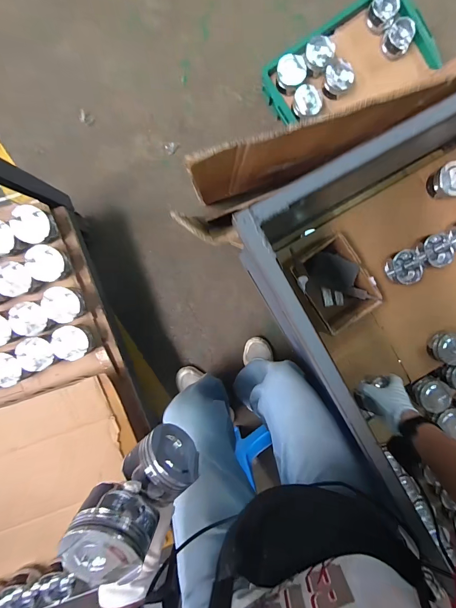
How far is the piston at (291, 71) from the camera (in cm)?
86.2
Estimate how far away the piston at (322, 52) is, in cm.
87.1
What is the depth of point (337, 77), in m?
0.841
